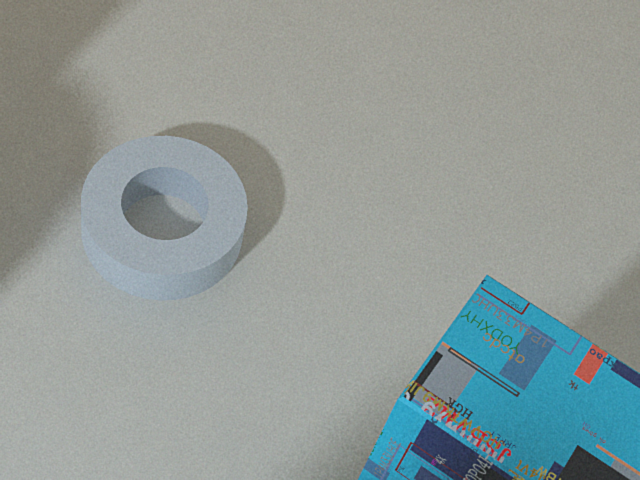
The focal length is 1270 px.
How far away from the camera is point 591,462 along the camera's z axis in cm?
26.7

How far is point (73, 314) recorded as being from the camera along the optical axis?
1.498ft

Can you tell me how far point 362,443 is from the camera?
44.8 centimetres

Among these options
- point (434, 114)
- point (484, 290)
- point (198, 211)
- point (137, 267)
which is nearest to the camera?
point (484, 290)

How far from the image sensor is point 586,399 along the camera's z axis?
0.28 m

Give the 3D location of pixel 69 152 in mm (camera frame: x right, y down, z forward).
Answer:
(-98, -34, 493)

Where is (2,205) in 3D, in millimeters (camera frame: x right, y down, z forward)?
(-119, -13, 476)

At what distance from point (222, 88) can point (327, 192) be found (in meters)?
0.06

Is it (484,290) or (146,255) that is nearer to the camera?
(484,290)

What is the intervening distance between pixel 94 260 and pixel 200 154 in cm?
5.7

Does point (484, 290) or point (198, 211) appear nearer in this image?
point (484, 290)

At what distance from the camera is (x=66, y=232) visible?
47.4 centimetres

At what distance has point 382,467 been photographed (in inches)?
11.65

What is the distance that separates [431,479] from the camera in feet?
0.94

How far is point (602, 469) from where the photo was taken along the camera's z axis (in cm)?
26.6

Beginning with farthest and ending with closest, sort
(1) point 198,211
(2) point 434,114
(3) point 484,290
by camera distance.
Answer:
(2) point 434,114 → (1) point 198,211 → (3) point 484,290

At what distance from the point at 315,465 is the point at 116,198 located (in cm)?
12.1

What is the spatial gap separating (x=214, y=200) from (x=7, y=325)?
87 mm

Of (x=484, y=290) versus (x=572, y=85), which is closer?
(x=484, y=290)

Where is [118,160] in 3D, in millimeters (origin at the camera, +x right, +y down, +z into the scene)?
(-75, -30, 471)

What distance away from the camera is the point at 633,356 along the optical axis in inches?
19.04

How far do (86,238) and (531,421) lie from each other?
0.23 metres

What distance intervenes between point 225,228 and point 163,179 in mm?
35
